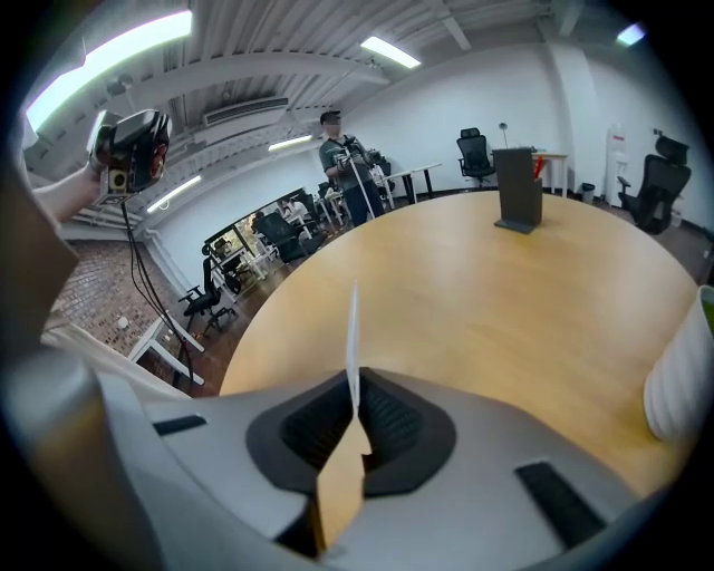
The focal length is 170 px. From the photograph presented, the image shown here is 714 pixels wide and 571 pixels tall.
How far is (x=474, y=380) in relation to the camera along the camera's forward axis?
0.124 m

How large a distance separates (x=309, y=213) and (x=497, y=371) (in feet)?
13.097

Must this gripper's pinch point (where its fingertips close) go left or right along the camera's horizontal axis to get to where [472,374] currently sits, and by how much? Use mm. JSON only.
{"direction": "right", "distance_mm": 119}

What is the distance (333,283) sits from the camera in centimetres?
37.1

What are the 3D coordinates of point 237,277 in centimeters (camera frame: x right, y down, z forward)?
(-332.1, -19.2, 418.3)

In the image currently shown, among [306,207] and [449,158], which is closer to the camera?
[449,158]

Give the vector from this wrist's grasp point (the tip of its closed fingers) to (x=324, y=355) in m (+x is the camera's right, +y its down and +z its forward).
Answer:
(-0.036, 0.046, 0.115)

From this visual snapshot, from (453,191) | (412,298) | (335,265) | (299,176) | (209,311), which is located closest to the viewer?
(412,298)

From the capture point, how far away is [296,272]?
1.704 feet

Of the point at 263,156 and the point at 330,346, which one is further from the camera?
the point at 263,156

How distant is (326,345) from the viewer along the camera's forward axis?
23.5cm

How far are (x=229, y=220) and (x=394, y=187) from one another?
477.1 centimetres

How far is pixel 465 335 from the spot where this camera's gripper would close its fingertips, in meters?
0.142

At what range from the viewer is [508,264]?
8.16 inches

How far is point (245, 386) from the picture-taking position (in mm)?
221

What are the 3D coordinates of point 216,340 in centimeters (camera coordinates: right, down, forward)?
(-203.8, 84.1, 200.8)

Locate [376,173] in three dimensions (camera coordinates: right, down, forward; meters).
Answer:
(0.483, -2.472, 3.349)

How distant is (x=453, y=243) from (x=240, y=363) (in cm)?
48.6

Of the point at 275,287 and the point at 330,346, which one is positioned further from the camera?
the point at 275,287

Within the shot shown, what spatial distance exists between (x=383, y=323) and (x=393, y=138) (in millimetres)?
4517

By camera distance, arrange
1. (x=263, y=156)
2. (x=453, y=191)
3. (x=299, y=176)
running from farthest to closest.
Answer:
(x=299, y=176), (x=263, y=156), (x=453, y=191)

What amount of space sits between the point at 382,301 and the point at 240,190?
18.751 feet

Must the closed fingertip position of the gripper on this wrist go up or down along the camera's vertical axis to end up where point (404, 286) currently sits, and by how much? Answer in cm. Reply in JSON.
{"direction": "up", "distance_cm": 5.0}

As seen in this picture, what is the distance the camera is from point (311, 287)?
398mm

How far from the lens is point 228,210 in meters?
3.933

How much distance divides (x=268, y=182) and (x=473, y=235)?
5883mm

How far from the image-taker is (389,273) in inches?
12.44
